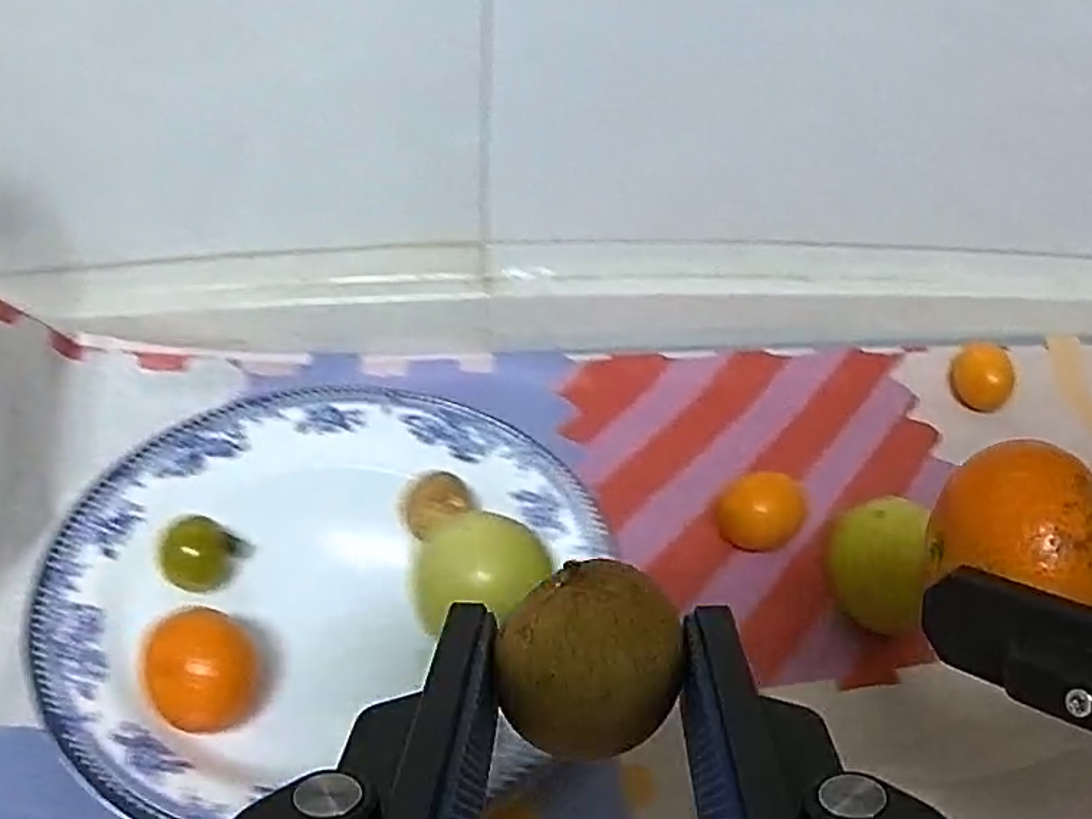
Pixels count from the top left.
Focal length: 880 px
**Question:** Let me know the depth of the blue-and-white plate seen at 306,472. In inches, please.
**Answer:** roughly 13.9 inches

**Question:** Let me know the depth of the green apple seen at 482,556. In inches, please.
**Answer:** roughly 10.7 inches

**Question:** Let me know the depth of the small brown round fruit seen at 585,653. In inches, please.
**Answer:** roughly 4.1 inches

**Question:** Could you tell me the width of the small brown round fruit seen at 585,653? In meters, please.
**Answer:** roughly 0.023 meters

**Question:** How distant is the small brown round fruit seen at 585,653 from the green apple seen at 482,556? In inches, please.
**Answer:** roughly 6.8 inches

